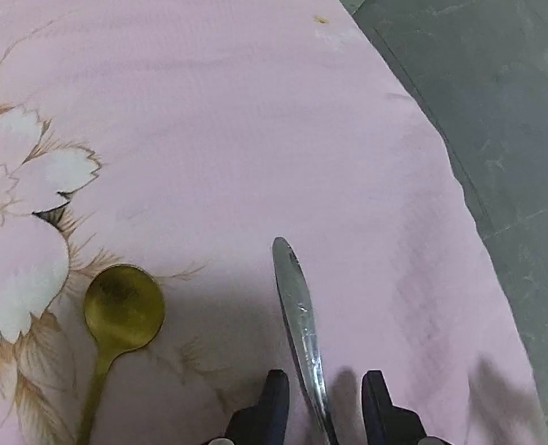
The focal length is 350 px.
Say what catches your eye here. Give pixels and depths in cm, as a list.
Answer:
- silver spoon (308,345): 12.5 cm
- pink flowered cloth (216,124): 16.3 cm
- gold spoon (121,299): 11.1 cm

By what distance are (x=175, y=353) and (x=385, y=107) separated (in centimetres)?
20.8

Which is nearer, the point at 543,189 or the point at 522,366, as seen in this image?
the point at 522,366

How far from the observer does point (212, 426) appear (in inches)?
4.15

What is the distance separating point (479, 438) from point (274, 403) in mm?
143

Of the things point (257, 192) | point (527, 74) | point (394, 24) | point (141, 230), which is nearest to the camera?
point (141, 230)

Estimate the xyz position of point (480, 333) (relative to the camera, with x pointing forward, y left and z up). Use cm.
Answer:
(17.7, -12.4, -6.3)

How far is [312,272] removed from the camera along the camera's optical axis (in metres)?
0.15

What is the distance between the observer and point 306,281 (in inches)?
5.74

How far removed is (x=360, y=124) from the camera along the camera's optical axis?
0.21 meters

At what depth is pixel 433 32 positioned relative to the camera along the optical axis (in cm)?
56.5

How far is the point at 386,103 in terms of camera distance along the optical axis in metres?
0.24

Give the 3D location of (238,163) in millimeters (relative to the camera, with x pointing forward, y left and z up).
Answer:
(159, 16, 27)

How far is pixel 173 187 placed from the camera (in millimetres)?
140

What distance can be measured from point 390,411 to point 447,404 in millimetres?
91

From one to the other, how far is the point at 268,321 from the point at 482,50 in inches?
24.24

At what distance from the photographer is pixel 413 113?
24.3cm

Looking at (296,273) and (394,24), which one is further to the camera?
(394,24)
